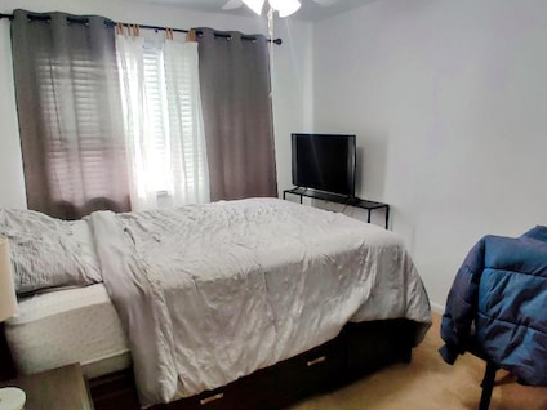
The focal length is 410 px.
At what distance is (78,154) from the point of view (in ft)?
10.9

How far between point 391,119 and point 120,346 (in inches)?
106

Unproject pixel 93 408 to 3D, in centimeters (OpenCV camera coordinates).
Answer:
(-64, 72, 142)

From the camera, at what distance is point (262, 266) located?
1958 millimetres

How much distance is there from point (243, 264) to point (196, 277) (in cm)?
24

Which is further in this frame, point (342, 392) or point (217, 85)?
point (217, 85)

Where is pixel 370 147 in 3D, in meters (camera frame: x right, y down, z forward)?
(0.87, -0.50, 3.63)

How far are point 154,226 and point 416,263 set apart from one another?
2.11 metres

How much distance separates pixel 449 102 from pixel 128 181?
8.53 ft

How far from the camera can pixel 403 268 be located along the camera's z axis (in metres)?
2.30

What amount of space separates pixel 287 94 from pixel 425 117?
1.62 meters

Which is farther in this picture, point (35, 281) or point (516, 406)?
point (516, 406)

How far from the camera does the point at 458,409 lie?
208 centimetres

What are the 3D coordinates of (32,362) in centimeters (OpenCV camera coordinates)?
(-89, 59, 151)

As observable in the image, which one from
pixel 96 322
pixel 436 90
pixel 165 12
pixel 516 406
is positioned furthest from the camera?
pixel 165 12

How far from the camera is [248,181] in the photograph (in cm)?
405

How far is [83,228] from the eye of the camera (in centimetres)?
248

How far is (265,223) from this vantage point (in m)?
2.62

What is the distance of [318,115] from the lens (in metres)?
4.28

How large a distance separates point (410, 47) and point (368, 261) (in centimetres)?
187

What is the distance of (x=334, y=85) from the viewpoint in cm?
399

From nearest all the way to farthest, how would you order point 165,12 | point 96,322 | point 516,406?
point 96,322, point 516,406, point 165,12

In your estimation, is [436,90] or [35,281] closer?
[35,281]
